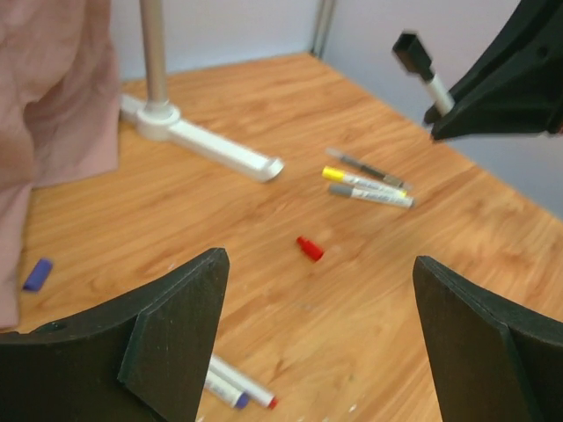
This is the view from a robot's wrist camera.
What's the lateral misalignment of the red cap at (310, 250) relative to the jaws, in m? Centering the tool tip on the red cap at (310, 250) calls for a sideways translation of 0.014 m left.
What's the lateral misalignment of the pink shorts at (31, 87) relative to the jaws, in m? Centering the tool tip on the pink shorts at (31, 87) calls for a sideways translation of 0.270 m left.
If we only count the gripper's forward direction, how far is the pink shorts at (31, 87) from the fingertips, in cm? The forward distance from the fingertips along the gripper's axis to the pink shorts at (31, 87) is 22.3 cm.
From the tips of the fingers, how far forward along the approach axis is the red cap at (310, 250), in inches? Counting only the direction the gripper points, the red cap at (310, 250) is ahead of the jaw tips by 6.4 in.
